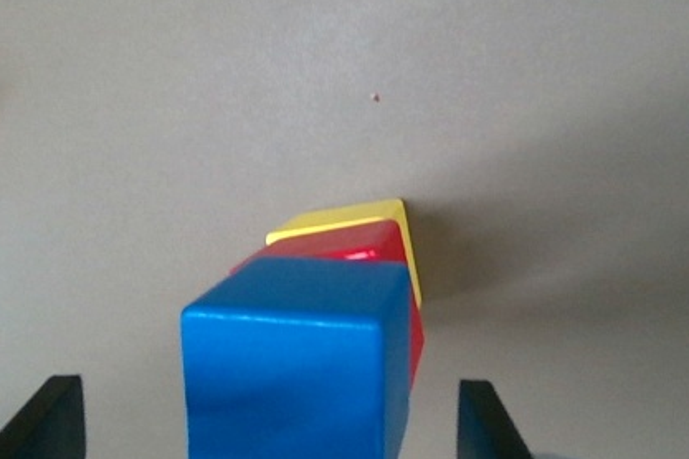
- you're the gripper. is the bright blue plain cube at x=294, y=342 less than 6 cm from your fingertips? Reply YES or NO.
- YES.
